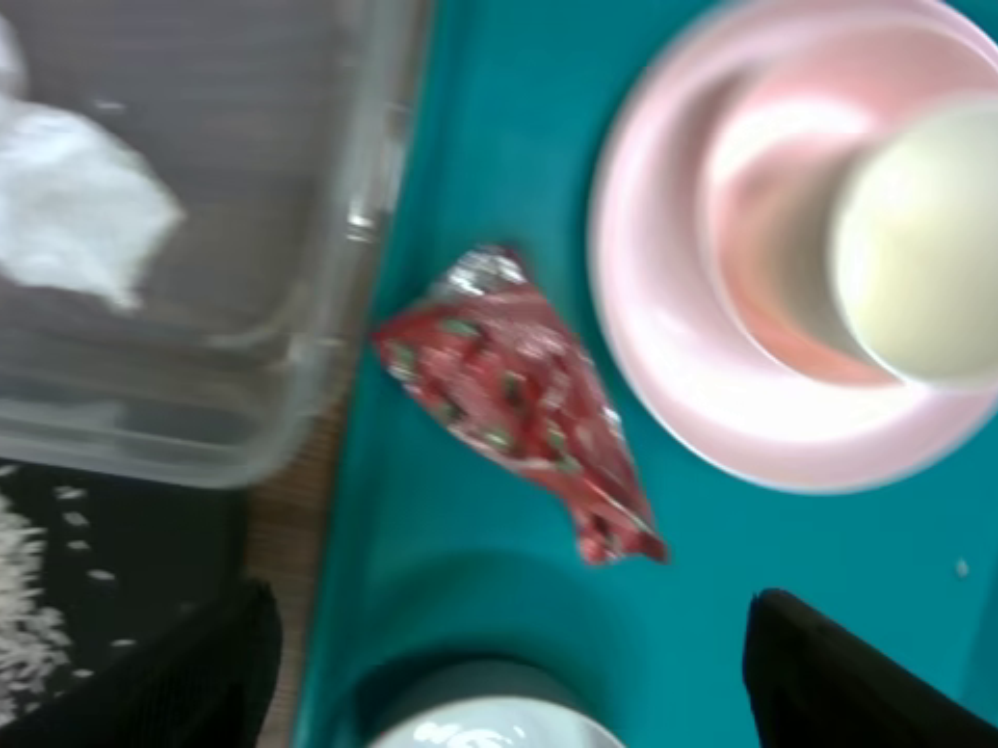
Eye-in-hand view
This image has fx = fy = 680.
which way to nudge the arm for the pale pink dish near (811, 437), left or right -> Right
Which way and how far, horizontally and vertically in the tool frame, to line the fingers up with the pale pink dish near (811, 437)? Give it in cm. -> Right 11.9 cm, down 6.8 cm
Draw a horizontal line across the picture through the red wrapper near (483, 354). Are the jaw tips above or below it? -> Below
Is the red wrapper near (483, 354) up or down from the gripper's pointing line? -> Down
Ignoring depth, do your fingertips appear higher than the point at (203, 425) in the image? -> No
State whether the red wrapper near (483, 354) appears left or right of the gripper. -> Left
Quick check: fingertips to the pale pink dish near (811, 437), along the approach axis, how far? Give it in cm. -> 16.0 cm
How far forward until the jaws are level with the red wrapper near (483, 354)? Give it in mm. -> 141 mm
